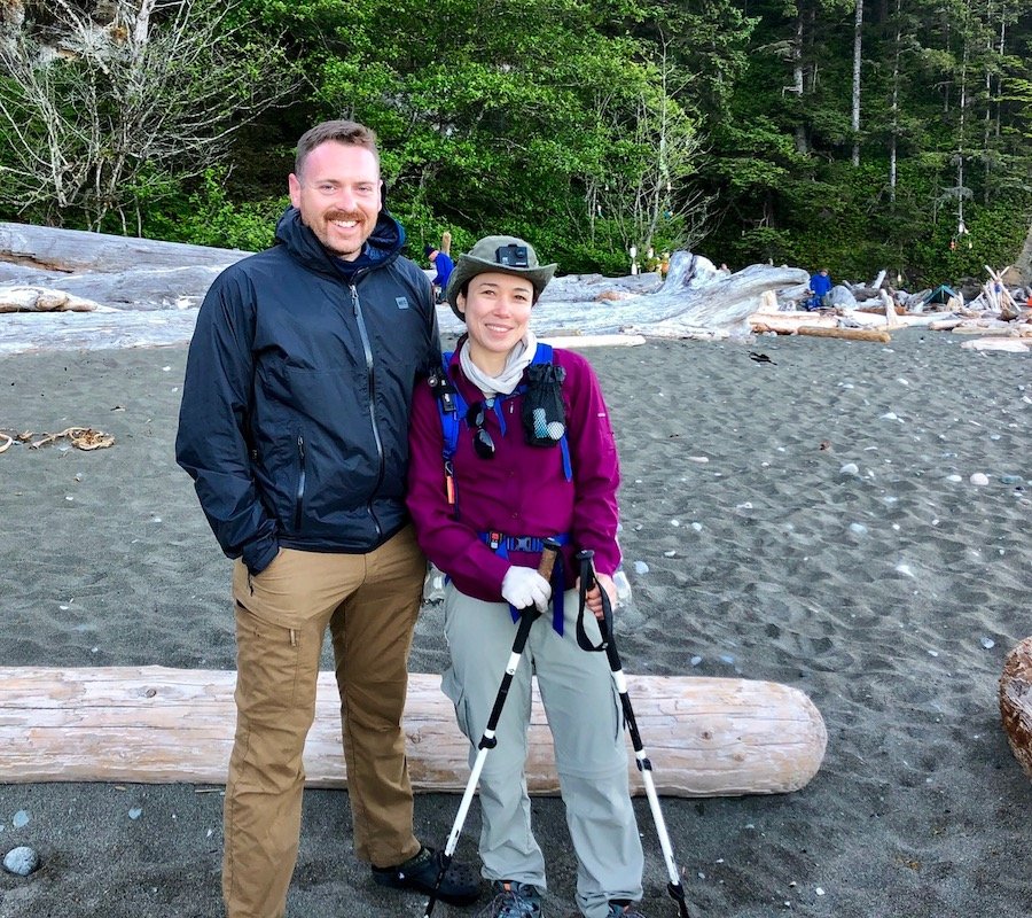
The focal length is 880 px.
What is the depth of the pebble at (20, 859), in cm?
303.3
